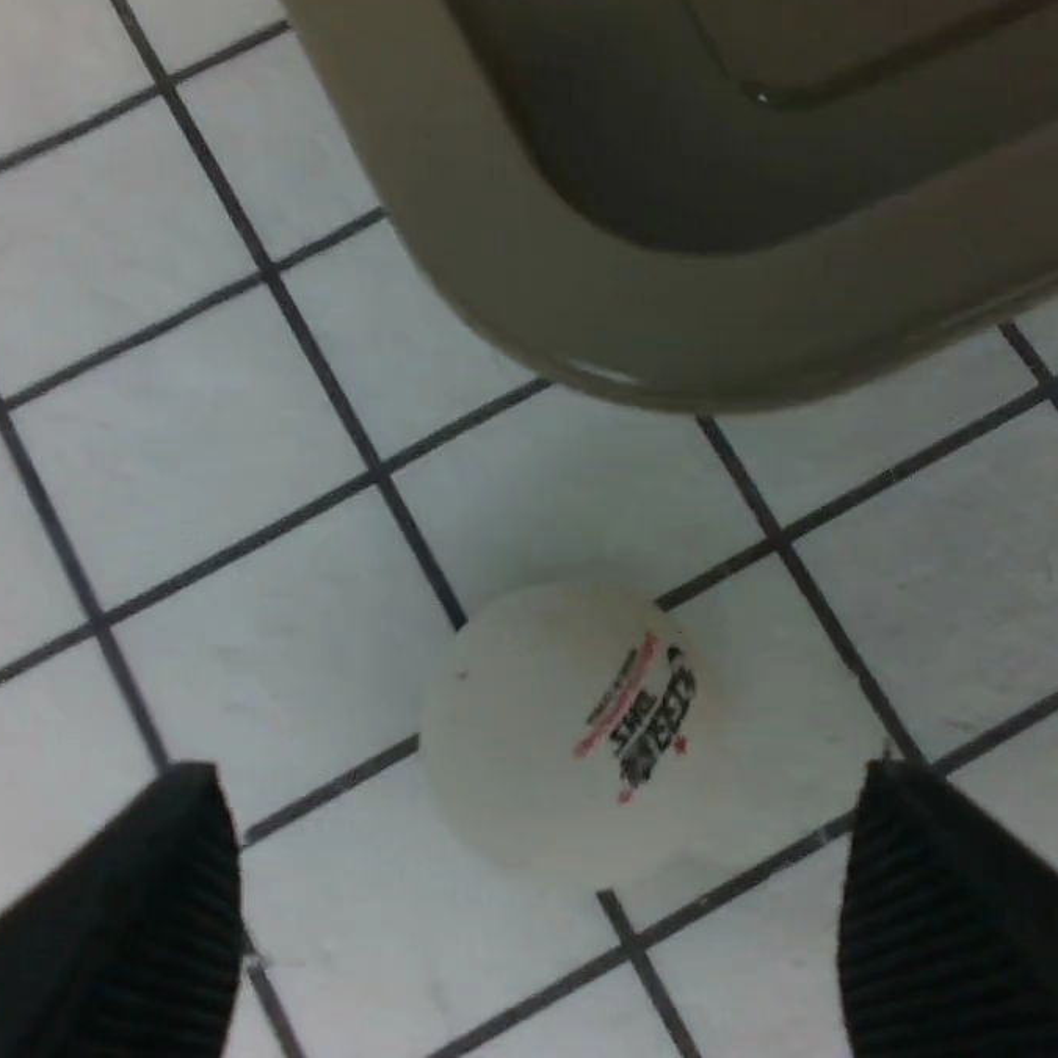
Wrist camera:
For a two-finger grasp, how wide is the ball at column 572, row 707 in cm?
Answer:
Around 3.9cm, I'd say.
Give the depth of the ball at column 572, row 707 relative to the camera. Answer in cm.
Answer:
17.4cm or so.
